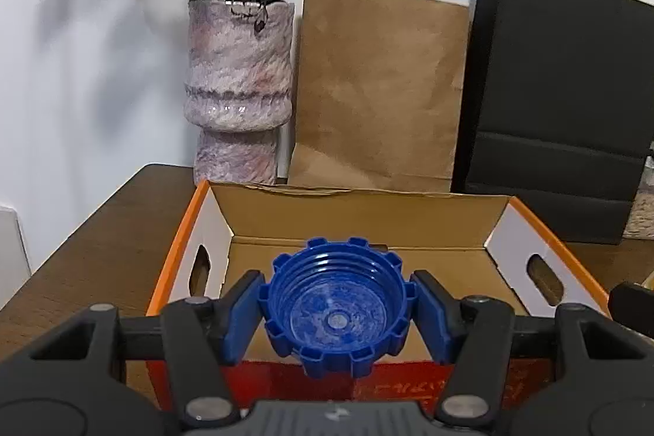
Camera distance of the open cardboard box seen at column 529, row 245?
(1) 23.0in
(2) 15.9in
2
How wide is the blue screw cap seen at column 335, row 313, for grasping purposes?
(1) 0.5in
(2) 1.9in
(3) 1.0in
(4) 0.3in
2
